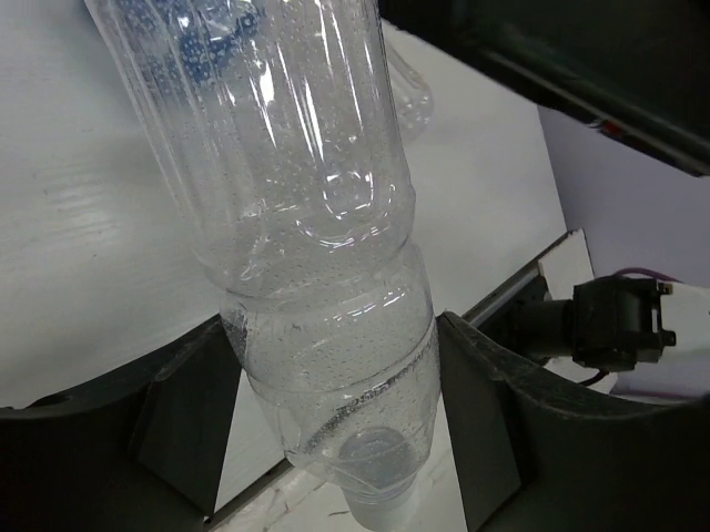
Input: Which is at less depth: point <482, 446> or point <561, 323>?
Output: In the depth comparison of point <482, 446> and point <561, 323>, the closer one is point <482, 446>.
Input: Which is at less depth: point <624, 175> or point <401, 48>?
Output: In the depth comparison of point <624, 175> and point <401, 48>, the closer one is point <401, 48>.
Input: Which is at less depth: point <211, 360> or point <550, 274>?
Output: In the depth comparison of point <211, 360> and point <550, 274>, the closer one is point <211, 360>.
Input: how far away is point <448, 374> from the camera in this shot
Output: From where the picture was taken, point <448, 374> is about 12.9 cm away.
